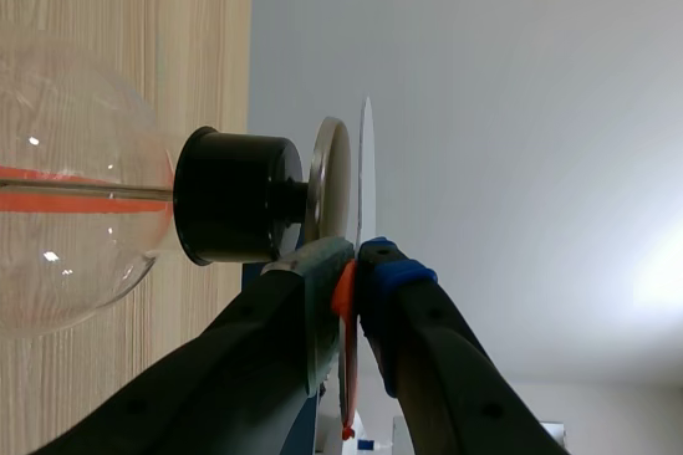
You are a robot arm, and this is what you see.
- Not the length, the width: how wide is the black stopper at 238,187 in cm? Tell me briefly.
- Just about 3.5 centimetres.
